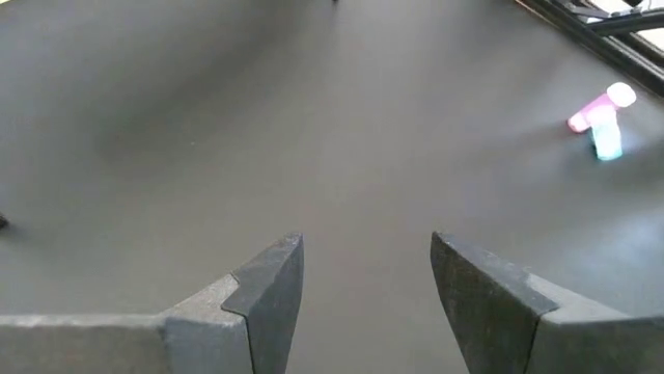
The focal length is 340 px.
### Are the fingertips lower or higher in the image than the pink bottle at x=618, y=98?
Lower

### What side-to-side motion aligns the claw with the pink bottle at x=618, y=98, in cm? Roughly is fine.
Right 30 cm

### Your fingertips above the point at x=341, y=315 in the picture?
Yes

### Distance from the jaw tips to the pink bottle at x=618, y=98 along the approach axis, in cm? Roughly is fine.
28 cm

